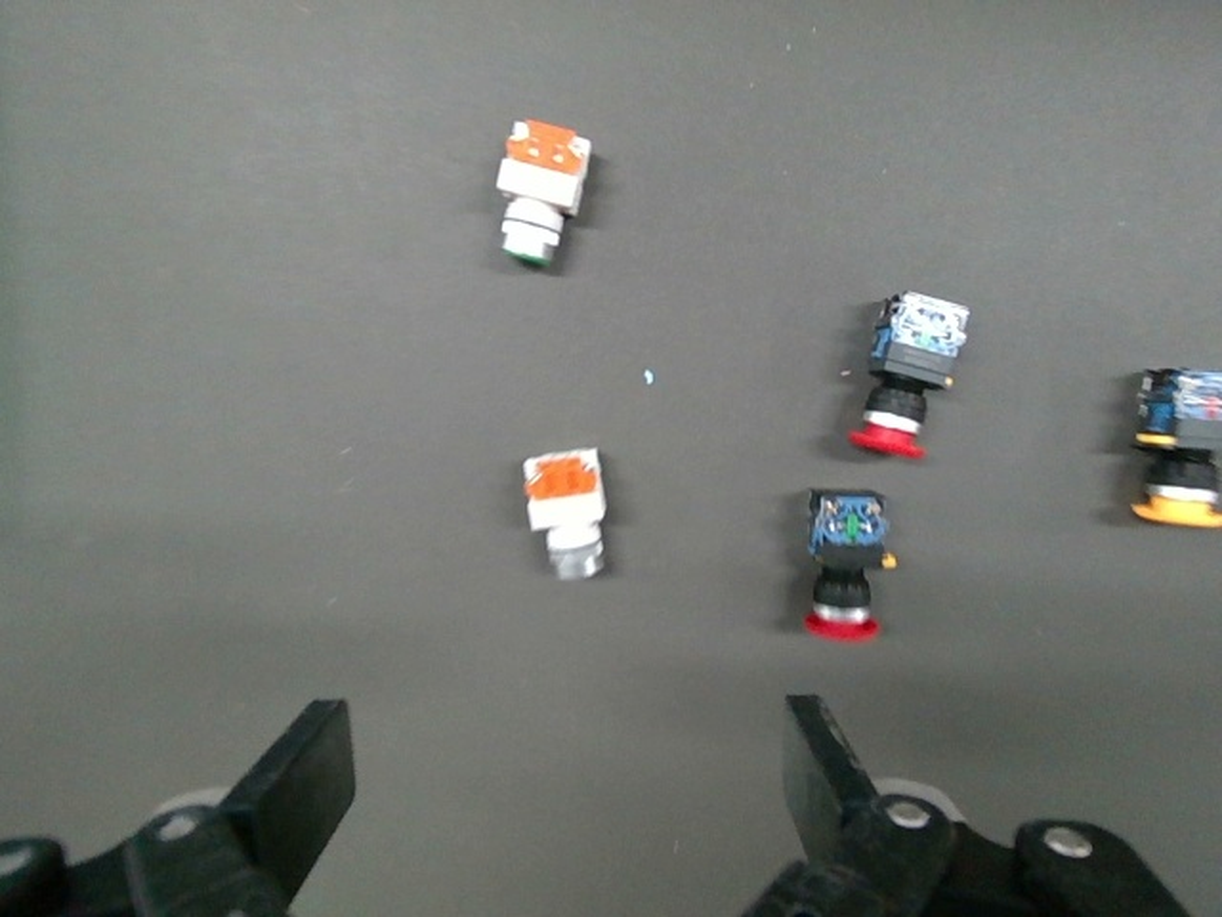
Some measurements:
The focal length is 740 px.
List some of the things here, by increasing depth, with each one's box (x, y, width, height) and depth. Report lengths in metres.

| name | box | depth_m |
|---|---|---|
| white orange connector | [496, 120, 96, 146] | 0.350 |
| white orange connector | [523, 449, 82, 132] | 0.372 |

